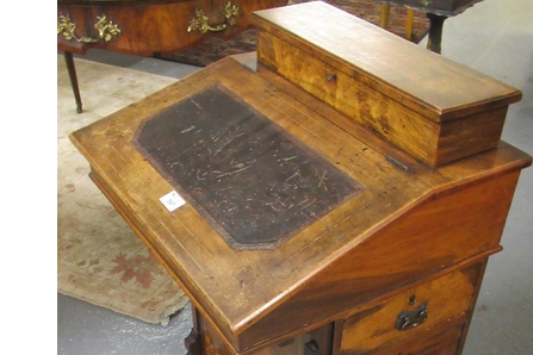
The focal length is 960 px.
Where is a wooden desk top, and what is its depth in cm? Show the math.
Pixel: (308, 248)
Edge pixels: (111, 198), (526, 162)
Size in the image = sqrt((526 - 111)**2 + (198 - 162)**2) = 417 px
Actual size ~ 55.3 cm
Distance = focal length * actual size / size in the image = 960 * 55.3 / 417 = 127.3 cm
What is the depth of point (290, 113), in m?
1.40
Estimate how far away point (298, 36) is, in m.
1.40
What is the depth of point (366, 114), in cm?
133.2
